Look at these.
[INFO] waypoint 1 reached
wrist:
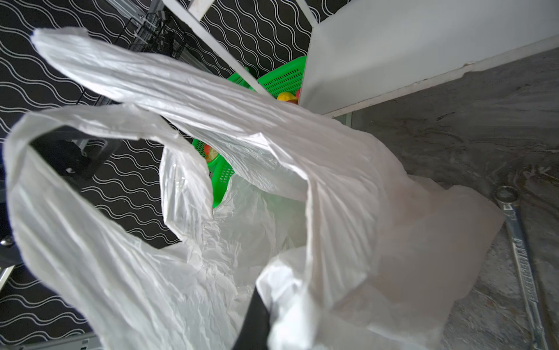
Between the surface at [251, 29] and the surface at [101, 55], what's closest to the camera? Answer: surface at [101, 55]
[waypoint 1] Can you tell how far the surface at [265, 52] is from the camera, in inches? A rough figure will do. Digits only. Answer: 25
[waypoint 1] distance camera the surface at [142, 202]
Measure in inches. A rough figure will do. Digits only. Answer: 27
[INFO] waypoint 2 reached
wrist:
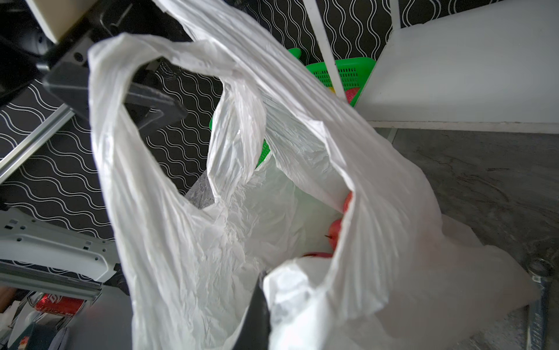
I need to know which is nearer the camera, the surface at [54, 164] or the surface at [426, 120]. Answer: surface at [426, 120]
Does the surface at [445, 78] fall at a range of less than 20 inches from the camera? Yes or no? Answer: yes
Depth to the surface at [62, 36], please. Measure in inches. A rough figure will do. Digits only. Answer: 5
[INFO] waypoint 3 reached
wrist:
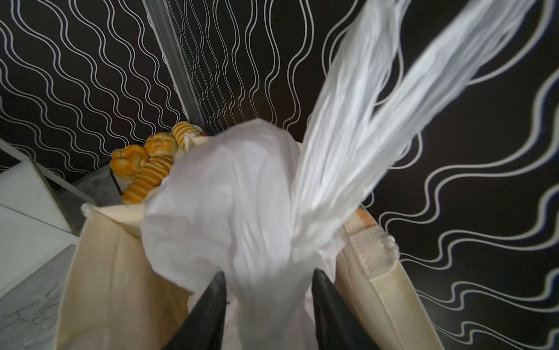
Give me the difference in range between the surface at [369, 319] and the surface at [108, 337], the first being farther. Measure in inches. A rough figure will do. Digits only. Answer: 1
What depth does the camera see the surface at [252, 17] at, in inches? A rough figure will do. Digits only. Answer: 9
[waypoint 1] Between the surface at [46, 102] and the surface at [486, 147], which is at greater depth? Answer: surface at [46, 102]
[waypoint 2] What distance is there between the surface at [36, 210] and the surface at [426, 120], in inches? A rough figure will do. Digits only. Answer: 35
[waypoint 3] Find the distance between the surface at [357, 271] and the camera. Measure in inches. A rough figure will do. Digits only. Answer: 7
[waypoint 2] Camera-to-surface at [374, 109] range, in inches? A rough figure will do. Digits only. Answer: 10
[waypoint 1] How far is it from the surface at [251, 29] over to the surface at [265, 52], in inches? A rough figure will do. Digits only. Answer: 3
